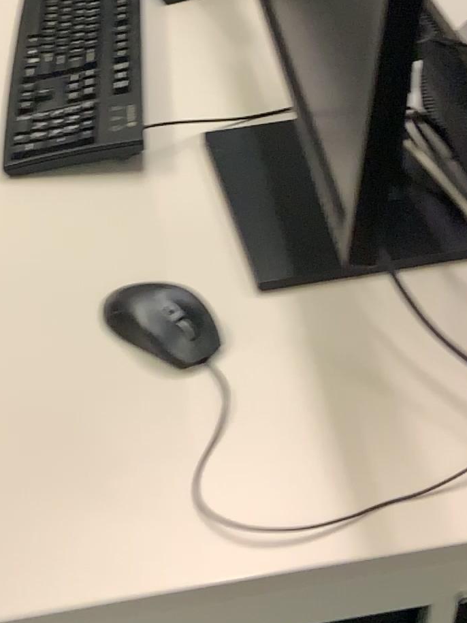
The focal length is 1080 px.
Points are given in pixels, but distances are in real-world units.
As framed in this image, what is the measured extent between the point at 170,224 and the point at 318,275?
0.25 meters

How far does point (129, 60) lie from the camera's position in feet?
4.10

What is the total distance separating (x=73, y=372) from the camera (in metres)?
0.96

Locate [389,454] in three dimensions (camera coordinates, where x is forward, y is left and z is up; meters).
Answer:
(0.91, -0.13, -0.11)

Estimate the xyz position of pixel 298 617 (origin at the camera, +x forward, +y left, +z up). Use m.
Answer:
(0.90, -0.05, -0.24)

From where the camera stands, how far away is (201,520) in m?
0.86

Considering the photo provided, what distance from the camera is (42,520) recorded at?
2.81 ft

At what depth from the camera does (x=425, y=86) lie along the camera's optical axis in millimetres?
1302

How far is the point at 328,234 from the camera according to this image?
86cm

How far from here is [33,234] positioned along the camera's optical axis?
1094 millimetres

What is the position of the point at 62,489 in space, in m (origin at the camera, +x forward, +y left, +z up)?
(0.88, 0.14, -0.14)

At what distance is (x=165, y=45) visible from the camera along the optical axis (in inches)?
53.0

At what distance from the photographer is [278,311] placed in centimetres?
101
